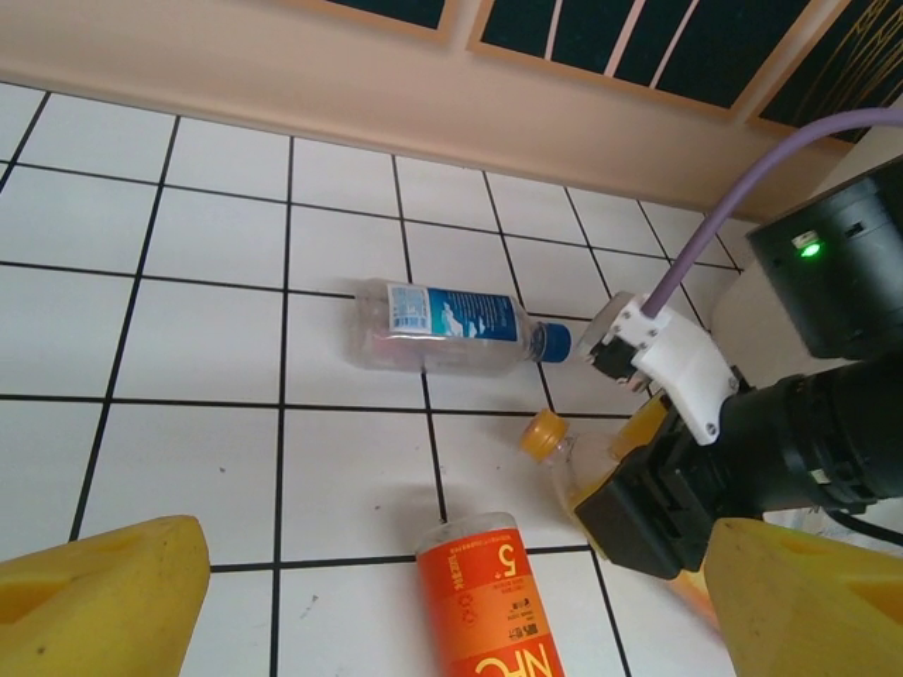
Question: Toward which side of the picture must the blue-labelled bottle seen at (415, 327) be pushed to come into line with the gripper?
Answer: Right.

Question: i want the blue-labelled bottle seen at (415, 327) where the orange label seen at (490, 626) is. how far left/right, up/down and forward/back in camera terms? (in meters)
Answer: Right 0.041 meters, down 0.143 meters and back 0.108 meters.

